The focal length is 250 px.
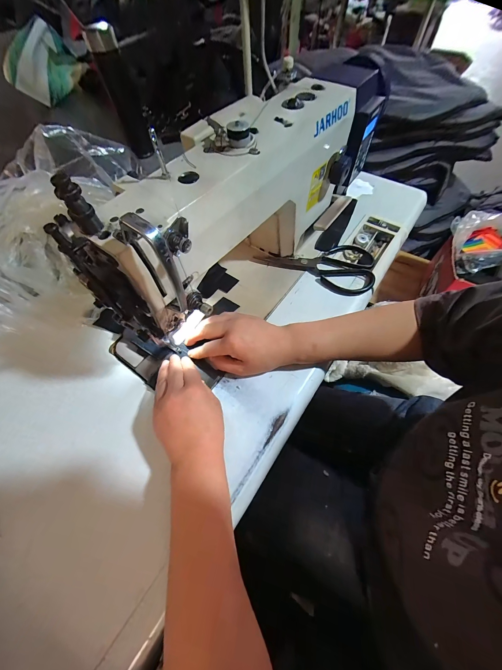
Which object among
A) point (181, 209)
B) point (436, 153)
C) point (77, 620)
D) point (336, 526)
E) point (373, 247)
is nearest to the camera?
point (181, 209)

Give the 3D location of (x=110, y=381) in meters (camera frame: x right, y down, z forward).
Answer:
(-0.215, 0.071, 0.380)

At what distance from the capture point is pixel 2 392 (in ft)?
1.222

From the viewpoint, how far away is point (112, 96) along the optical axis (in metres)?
0.599

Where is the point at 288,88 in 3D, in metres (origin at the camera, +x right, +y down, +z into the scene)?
(0.054, -0.360, 0.363)

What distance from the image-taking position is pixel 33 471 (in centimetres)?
32.4

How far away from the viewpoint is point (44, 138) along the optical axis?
0.452m

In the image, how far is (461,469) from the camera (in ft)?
0.772

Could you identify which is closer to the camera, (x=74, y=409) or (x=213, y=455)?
(x=213, y=455)

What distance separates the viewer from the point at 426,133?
1.167 meters

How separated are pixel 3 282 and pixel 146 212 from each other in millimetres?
356

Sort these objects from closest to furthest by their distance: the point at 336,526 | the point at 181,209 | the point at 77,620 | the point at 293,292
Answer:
the point at 181,209 < the point at 77,620 < the point at 336,526 < the point at 293,292

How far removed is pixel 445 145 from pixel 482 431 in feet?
5.153

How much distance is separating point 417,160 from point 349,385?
1.242 metres

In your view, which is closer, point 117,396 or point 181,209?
point 181,209

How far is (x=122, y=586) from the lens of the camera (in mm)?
268

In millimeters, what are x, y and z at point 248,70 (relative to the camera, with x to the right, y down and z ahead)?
(-5, -563, 528)

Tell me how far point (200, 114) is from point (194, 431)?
35.43 inches

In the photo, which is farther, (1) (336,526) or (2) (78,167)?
(2) (78,167)

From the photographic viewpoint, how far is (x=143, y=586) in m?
0.269

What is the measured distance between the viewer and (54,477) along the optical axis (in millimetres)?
322

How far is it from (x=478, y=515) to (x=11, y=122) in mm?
1505

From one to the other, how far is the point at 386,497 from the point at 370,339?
23.4cm
